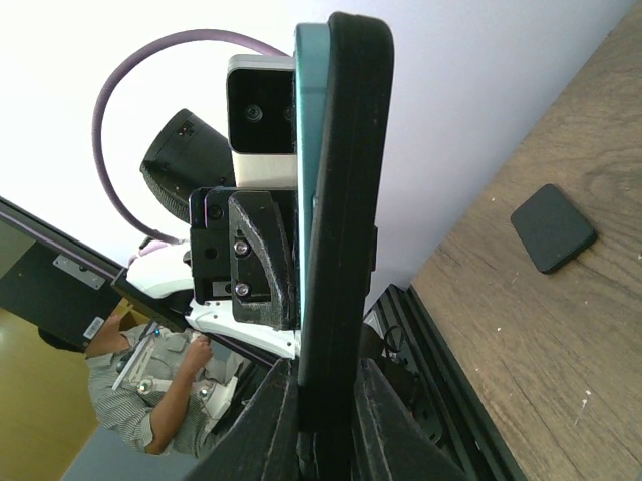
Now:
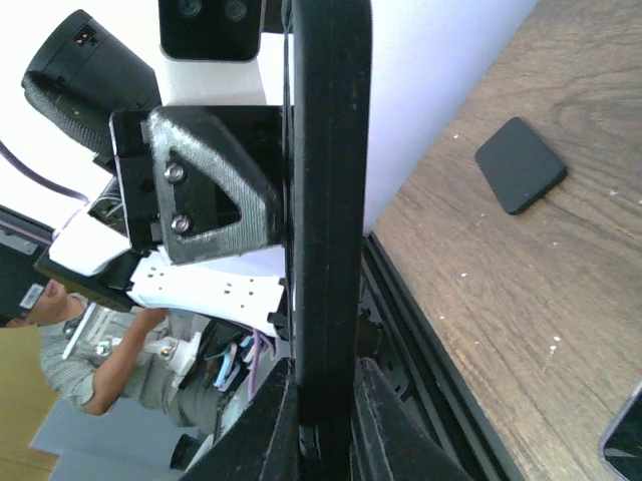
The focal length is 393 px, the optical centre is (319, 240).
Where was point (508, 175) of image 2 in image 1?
[541, 237]
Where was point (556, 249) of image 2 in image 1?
[587, 307]
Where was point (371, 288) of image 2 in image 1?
[409, 338]
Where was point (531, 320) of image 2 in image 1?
[563, 373]
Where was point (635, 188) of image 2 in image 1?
out of view
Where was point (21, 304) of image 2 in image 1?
[84, 334]
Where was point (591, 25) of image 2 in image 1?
[618, 105]
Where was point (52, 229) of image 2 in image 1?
[121, 267]
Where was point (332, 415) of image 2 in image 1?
moved
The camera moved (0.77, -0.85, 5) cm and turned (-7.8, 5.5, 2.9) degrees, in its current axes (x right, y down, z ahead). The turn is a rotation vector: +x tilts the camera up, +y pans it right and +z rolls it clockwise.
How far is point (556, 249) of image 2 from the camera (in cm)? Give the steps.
Same point in image 1: (587, 307)
Lens distortion: small
Corrected for the turn = (587, 307) rotated by (7.8, -5.5, -2.9) degrees = (534, 239)
Disparity in x = 534 - 556 = -22 px
Pixels from centre = 534 - 319 = 215 px
Depth = (focal length * move right - pixels from centre * move ahead) / disparity = (393 * 0.77 - 215 * 5) / (-22) = (302.61 - 1075) / (-22) = -772.39 / (-22) = 35.1 cm
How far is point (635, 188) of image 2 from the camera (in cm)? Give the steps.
Same point in image 1: out of view, so can't triangulate
Depth by eye ≈ 32.0 cm
